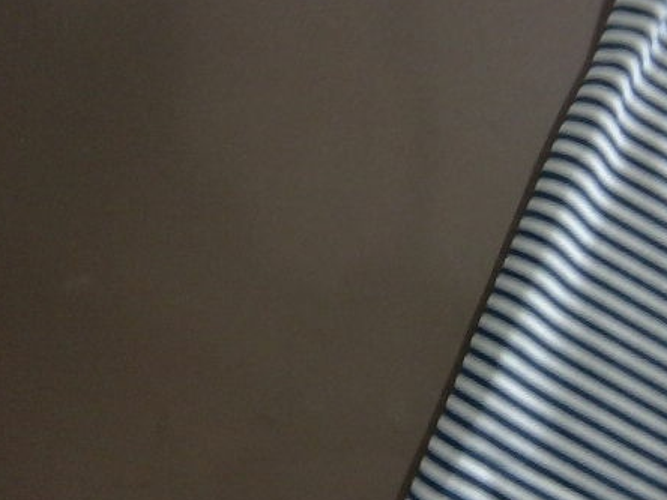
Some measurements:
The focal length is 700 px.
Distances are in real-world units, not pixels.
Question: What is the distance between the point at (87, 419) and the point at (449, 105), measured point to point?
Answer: 0.128 metres

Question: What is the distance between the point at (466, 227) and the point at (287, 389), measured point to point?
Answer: 0.065 metres

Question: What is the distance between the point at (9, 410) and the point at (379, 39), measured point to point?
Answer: 0.140 metres

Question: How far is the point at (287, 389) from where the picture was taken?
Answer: 0.187 metres

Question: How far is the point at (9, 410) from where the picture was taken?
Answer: 0.187 metres

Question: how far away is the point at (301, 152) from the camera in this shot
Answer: 0.192 metres

